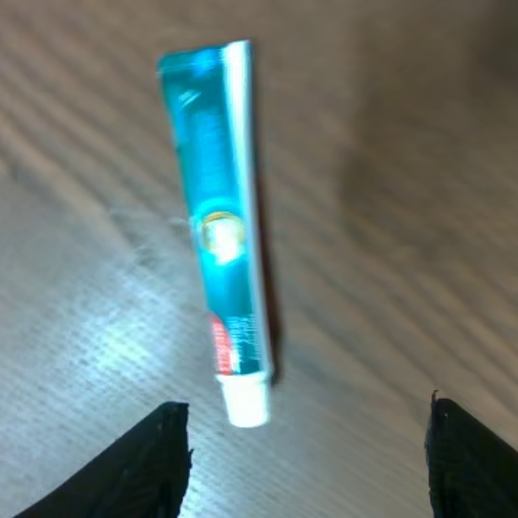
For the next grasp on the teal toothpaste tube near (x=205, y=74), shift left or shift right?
Left
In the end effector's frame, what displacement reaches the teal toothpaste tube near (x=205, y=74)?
Left: 1.3 inches; up: 2.3 inches; forward: 4.4 inches
